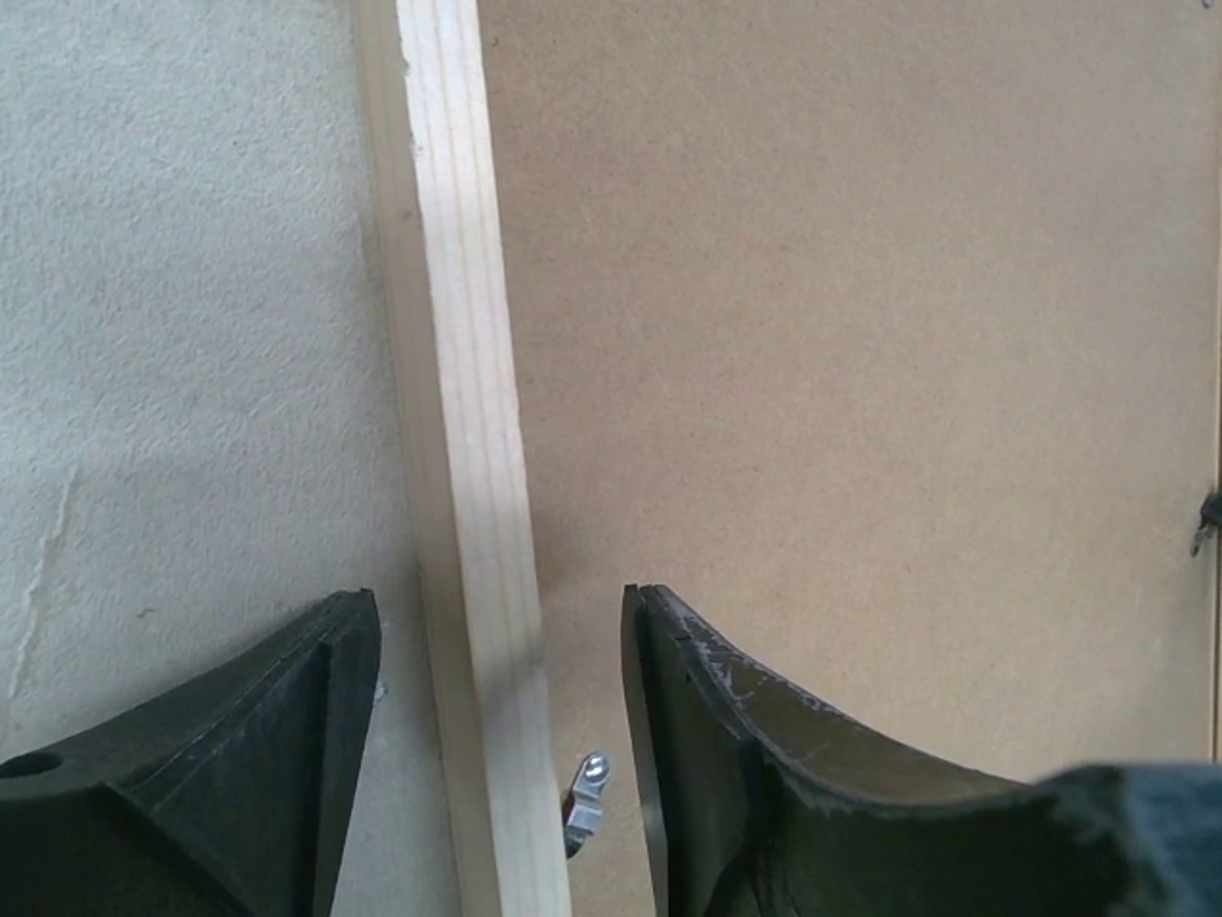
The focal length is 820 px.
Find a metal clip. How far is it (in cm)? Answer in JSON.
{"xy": [583, 812], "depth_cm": 17.9}
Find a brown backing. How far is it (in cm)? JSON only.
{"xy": [865, 205], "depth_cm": 21.1}
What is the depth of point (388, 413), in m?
0.152
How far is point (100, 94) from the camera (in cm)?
12.5
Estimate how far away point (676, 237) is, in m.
0.181
